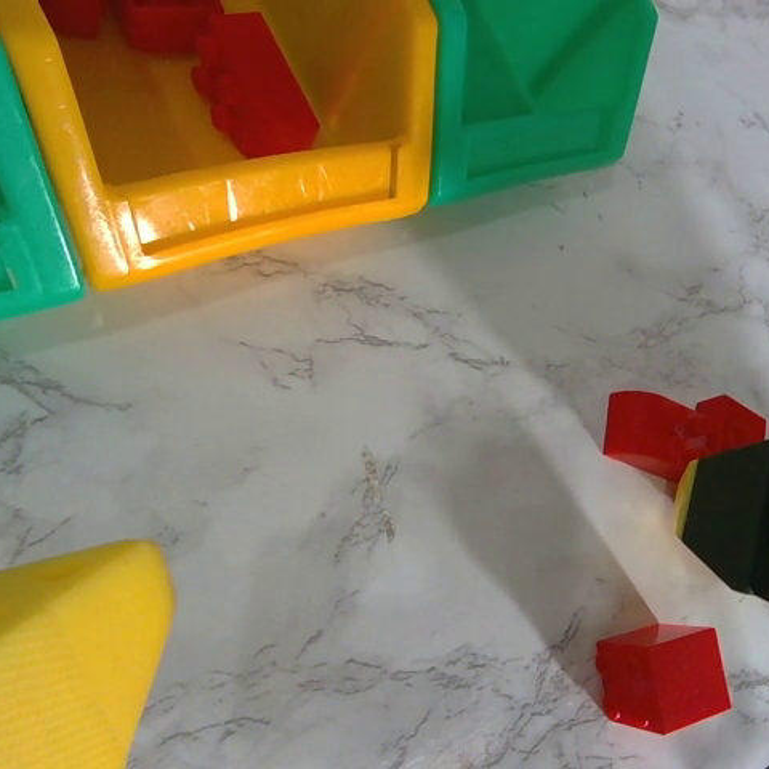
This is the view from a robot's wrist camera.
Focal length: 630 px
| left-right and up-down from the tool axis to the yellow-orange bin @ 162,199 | Left 9.3 centimeters, up 3.1 centimeters |
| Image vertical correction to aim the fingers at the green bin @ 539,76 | Up |
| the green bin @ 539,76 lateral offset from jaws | Right 2.5 centimeters |
